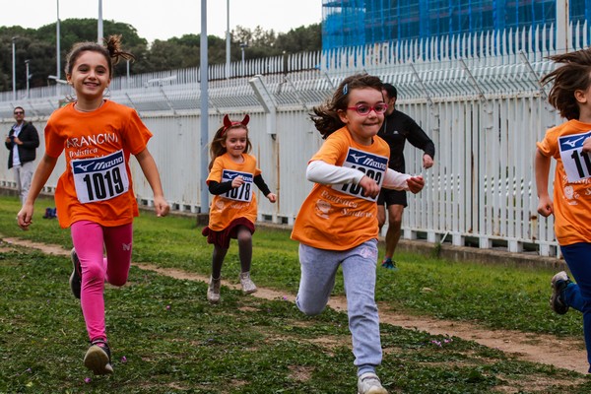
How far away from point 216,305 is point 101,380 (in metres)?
3.58

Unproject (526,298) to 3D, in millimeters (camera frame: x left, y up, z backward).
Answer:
(-2151, -949, -10445)

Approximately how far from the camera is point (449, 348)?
25.7 feet

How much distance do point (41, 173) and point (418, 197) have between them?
9.32m

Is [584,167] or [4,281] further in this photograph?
[4,281]

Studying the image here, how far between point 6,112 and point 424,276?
90.6ft

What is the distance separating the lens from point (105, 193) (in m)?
7.10

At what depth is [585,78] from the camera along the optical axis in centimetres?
657

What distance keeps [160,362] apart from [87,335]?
4.42ft

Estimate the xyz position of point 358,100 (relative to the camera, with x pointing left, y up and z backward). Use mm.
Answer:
(-362, 557, -6500)

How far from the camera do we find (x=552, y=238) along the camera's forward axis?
1323cm

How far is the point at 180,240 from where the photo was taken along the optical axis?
1812cm

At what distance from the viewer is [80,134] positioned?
7.07 m

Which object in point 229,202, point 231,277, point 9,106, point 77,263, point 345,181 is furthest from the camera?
point 9,106

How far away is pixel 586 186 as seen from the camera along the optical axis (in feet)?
21.1

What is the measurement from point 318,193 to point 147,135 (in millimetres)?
1441

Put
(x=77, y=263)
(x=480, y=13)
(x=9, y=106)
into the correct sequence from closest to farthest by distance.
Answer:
(x=77, y=263) < (x=9, y=106) < (x=480, y=13)

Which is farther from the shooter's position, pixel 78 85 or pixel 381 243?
pixel 381 243

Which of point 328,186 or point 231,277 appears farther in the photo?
point 231,277

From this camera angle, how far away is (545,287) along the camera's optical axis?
1141cm

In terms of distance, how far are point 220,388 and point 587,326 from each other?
2.12 meters

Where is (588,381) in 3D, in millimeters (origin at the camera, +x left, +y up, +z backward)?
(-1713, -1080, -6559)

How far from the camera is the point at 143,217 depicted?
24.7 m
